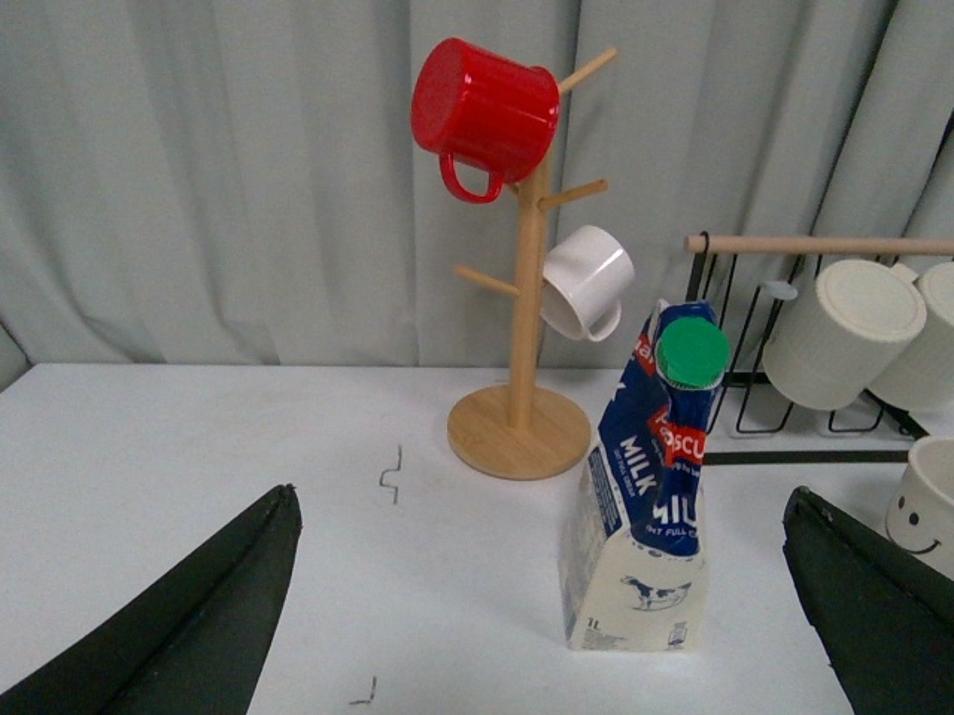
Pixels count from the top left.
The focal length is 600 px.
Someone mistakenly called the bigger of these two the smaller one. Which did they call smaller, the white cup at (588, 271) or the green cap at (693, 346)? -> The white cup
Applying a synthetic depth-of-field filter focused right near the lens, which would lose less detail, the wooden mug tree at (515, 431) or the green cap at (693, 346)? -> The green cap
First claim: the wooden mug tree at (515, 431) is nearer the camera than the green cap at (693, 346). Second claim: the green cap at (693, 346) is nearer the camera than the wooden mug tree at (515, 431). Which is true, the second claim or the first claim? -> The second claim
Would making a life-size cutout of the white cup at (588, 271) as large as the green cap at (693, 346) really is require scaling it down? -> Yes
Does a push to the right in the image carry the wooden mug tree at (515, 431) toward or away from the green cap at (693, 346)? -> Toward
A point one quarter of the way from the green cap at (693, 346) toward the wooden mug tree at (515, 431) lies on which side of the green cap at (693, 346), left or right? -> Left
